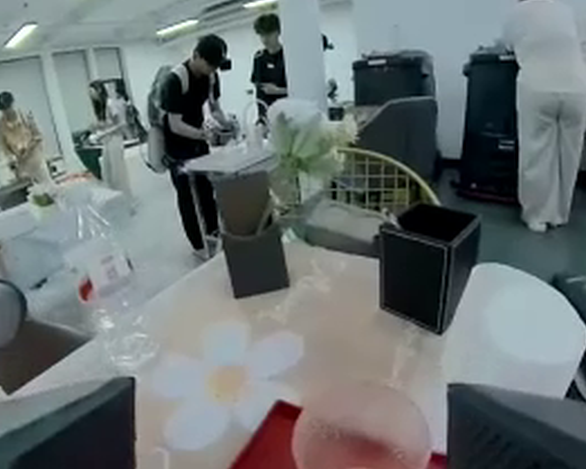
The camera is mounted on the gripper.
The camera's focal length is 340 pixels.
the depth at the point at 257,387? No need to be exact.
33 centimeters
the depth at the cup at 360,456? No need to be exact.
23 centimeters
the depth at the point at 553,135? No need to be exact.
158 centimeters
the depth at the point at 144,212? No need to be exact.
318 centimeters
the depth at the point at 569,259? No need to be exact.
150 centimeters
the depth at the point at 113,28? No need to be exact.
385 centimeters
